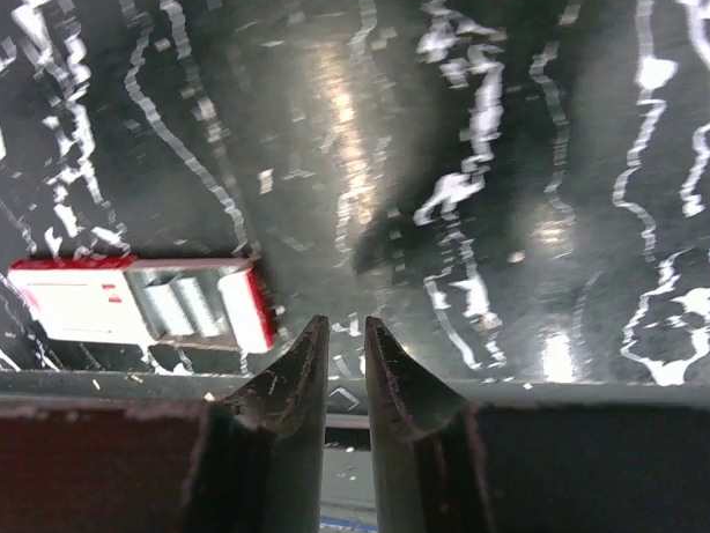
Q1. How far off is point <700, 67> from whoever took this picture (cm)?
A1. 10.7 cm

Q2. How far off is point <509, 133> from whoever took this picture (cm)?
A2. 12.6 cm

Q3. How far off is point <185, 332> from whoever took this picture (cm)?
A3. 19.6 cm

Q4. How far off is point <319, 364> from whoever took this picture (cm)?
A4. 10.7 cm

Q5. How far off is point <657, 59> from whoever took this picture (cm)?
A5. 10.9 cm

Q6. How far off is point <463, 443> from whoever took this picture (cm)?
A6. 3.4 cm

